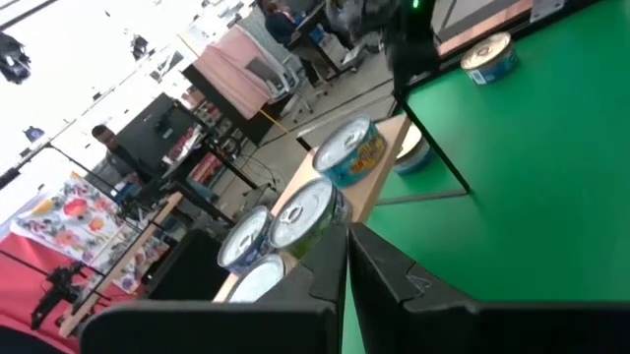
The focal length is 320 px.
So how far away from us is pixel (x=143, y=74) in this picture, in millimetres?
Pixel (x=143, y=74) sits about 3949 mm away.

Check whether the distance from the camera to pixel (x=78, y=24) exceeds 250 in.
No.

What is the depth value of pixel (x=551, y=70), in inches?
Roughly 18.4 in from the viewpoint.

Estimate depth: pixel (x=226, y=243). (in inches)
Estimated at 16.1 in.

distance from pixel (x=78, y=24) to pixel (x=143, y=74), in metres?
About 0.791 m apart.

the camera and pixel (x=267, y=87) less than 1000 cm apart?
Yes.

